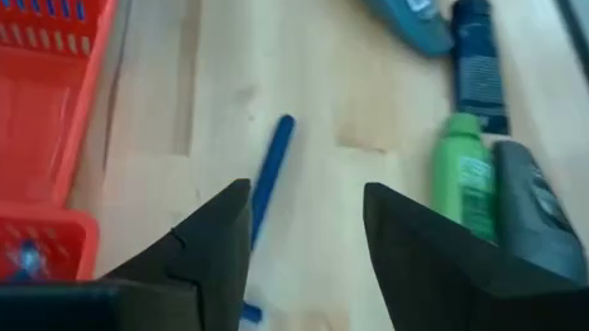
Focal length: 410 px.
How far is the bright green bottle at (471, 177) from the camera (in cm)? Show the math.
Real size ≈ 3.4 cm
Edge pixels: (434, 179), (494, 177)
Size in the image = sqrt((494 - 434)^2 + (179 - 177)^2) = 60 px
Distance from the camera = focal length * real size / size in the image = 410 * 3.4 / 60 = 23.2 cm
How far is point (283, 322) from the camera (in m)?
0.204
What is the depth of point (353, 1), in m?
0.308
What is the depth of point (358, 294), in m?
0.219
